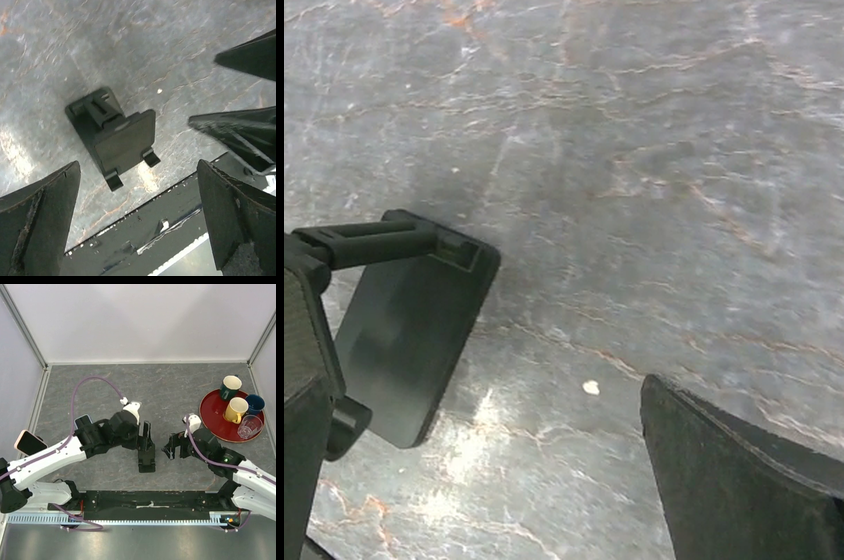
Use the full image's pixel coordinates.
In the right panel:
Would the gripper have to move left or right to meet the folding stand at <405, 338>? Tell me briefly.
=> Left, judging by the image.
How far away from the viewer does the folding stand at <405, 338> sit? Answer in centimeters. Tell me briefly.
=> 28.5 cm or so.
